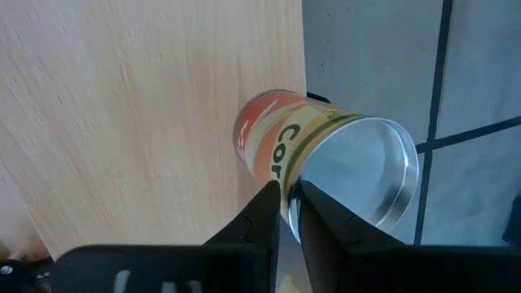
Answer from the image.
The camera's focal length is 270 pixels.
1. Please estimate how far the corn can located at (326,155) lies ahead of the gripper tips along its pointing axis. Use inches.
Something like 0.6 in.
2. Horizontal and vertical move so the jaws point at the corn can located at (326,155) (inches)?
Needs 0.7 in right and 0.4 in up to point at the corn can located at (326,155).
